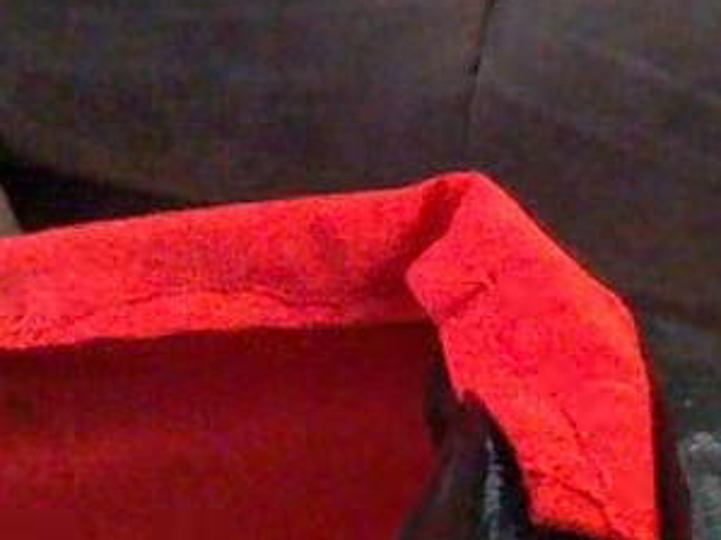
What's the range from the camera to the surface at (635, 22)? (in inches) Return JSON.
Answer:
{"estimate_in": 15.6}
Guess how far the surface at (522, 415) is from the lens. (in inches) Return JSON.
Answer:
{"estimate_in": 2.6}
What's the length of the vector from the surface at (635, 22) to the surface at (620, 169)? (in inches) Return JSON.
Answer:
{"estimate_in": 2.8}
Which one's nearer, the surface at (466, 259) or the surface at (196, 97)? Return JSON.
Answer:
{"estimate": "surface at (466, 259)"}
